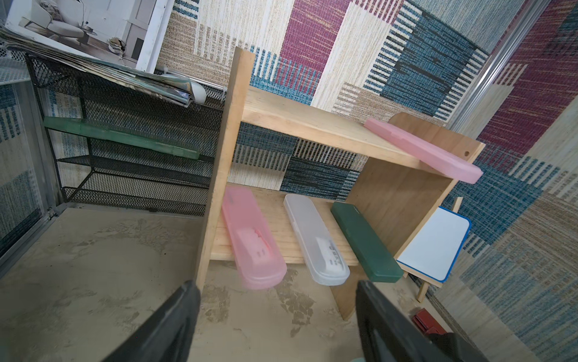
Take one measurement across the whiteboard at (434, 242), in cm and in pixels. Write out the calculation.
Actual size ≈ 20.3 cm
Opposite edges: (420, 272), (450, 211)
Size in pixels = √((450 − 420)² + (272 − 211)²) = 68 px
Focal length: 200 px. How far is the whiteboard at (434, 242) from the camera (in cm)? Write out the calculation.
Depth = focal length × actual size / size in pixels = 200 × 20.3 / 68 = 59.7 cm
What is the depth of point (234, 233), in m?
0.338
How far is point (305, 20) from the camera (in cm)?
49.0
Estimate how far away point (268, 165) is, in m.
0.681
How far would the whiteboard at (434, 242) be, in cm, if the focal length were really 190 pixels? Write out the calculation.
Depth = focal length × actual size / size in pixels = 190 × 20.3 / 68 = 56.7 cm
